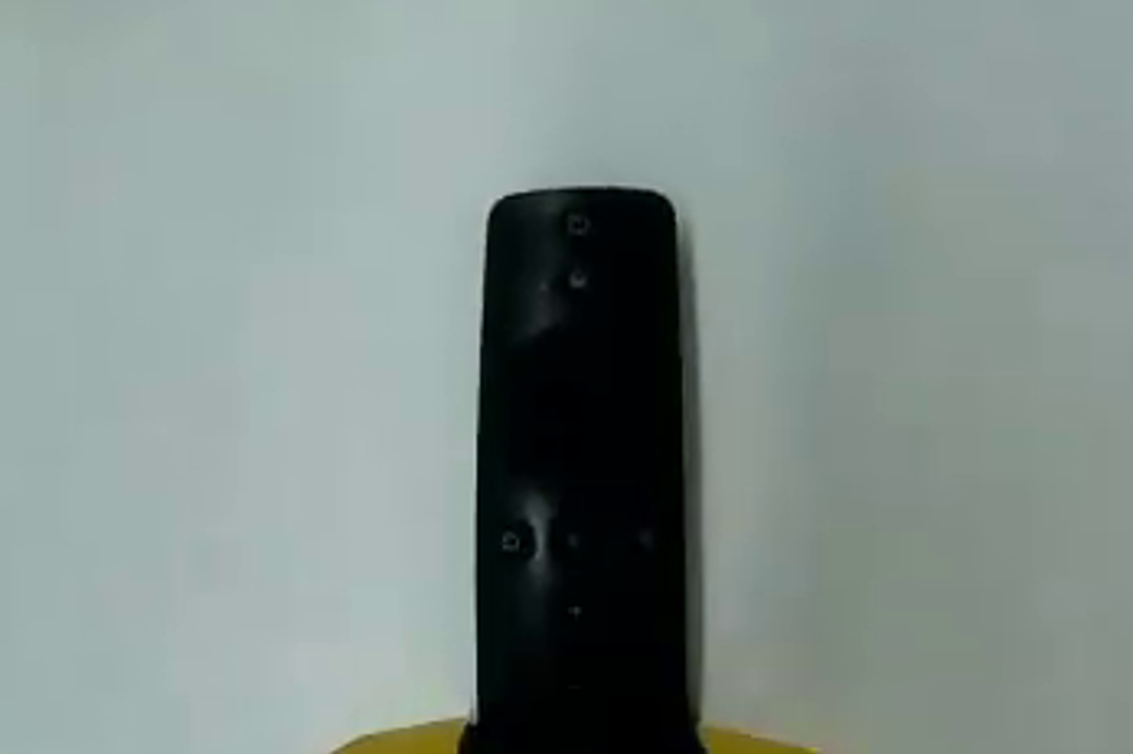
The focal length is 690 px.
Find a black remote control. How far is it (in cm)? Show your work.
Position in the image: (579, 445)
Edges: (478, 572), (684, 572)
Apparent size = 684 − 478 = 206 px
Physical size ≈ 3.5 cm
Distance = focal length × physical size / apparent size = 690 × 3.5 / 206 = 11.7 cm
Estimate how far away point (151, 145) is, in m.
0.168
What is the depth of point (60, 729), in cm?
13.6
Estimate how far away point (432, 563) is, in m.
0.136
